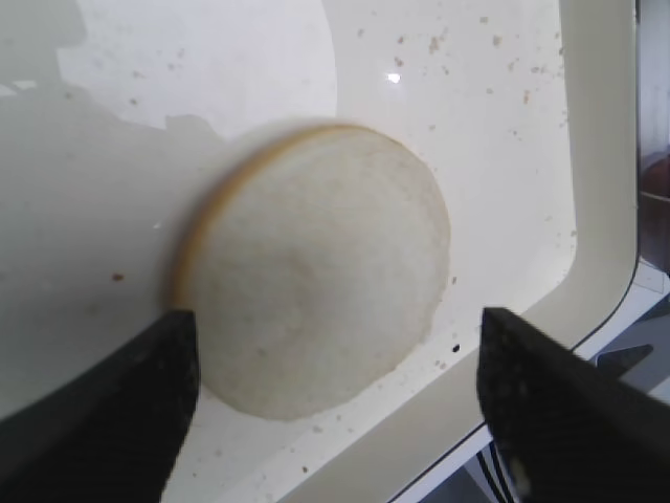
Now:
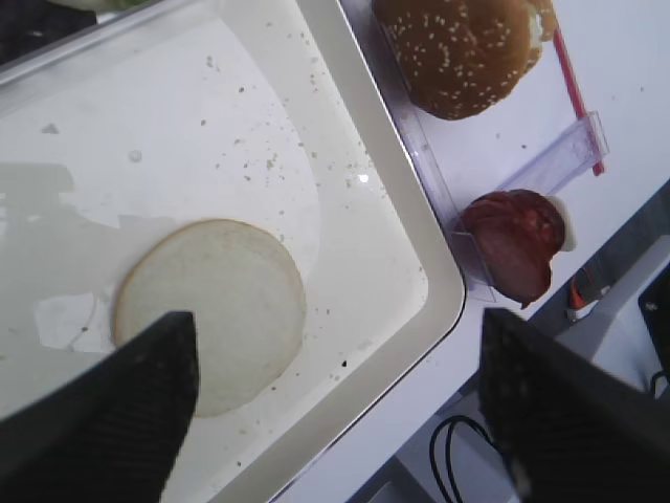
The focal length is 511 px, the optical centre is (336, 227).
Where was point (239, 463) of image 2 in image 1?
[305, 469]
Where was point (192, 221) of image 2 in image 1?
[307, 122]
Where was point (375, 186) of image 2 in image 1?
[557, 107]
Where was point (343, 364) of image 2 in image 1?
[455, 348]
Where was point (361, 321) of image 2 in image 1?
[489, 295]
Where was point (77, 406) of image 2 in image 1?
on the gripper
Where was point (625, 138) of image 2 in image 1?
out of view
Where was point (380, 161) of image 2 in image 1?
[579, 70]
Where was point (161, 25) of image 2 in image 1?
out of view
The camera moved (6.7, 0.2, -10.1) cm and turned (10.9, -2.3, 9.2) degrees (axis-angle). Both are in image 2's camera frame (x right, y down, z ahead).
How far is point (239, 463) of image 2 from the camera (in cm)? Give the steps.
Match in image 1: (305, 469)
Lens distortion: small
Corrected for the turn = (305, 469) rotated by (-10.9, 2.3, -9.2) degrees = (375, 602)
Shift in y = 602 - 463 = 139 px
Pixels from centre = 602 - 227 = 375 px
Depth = (focal length * move down - pixels from centre * move ahead) / shift = (511 * 0.2 - 375 * (-10.1)) / 139 = (102.2 - (-3787.5)) / 139 = 3889.7 / 139 = 28.0 cm
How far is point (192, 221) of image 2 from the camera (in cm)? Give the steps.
Match in image 1: (307, 122)
Lens distortion: small
Corrected for the turn = (307, 122) rotated by (-10.9, 2.3, -9.2) degrees = (320, 225)
Shift in x = 320 - 192 = 128 px
Pixels from centre = 320 - 336 = -16 px
Depth = (focal length * move right - pixels from centre * move ahead) / shift = (511 * 6.7 - (-16) * (-10.1)) / 128 = (3423.7 - 161.6) / 128 = 3262.1 / 128 = 25.5 cm
